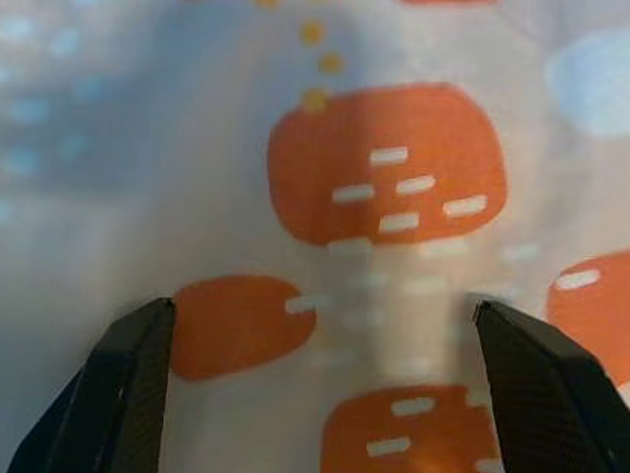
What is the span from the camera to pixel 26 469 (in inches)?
2.66

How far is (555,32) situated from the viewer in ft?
0.42

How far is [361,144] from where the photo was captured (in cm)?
11.3

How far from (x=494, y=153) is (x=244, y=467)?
0.238 ft

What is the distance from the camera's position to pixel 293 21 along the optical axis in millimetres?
117

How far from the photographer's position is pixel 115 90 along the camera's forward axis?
4.26 inches

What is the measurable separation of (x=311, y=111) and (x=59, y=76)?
0.149 ft

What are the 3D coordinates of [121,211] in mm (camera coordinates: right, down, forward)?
(-33, -4, 104)

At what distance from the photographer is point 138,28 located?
11.3 centimetres

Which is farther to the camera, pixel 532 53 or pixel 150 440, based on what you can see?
pixel 532 53

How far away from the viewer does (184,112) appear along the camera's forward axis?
10.9 cm

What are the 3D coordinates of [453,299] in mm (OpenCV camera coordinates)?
(25, 11, 113)

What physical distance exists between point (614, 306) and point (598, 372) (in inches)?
1.58

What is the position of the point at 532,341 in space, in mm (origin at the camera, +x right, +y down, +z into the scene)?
(31, 15, 92)

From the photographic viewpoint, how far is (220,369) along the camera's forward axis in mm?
105

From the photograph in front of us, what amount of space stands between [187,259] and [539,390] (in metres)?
0.06

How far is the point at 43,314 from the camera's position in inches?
3.84

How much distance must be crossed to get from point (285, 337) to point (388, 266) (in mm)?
22

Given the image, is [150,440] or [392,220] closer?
[150,440]

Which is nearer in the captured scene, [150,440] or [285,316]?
[150,440]
